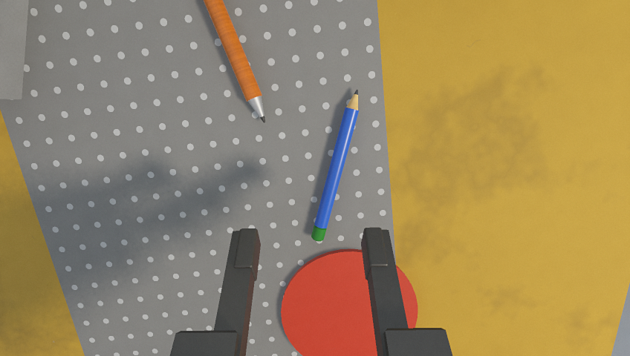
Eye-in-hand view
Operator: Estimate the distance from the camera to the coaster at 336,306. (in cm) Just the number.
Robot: 21.5
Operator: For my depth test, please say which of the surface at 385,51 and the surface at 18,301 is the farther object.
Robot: surface at 18,301
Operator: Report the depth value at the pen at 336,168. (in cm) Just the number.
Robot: 18.9
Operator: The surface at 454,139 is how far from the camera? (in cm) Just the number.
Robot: 19.3
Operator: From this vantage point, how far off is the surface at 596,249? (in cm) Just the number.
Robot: 20.9
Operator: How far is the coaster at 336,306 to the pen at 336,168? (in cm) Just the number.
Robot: 9.6
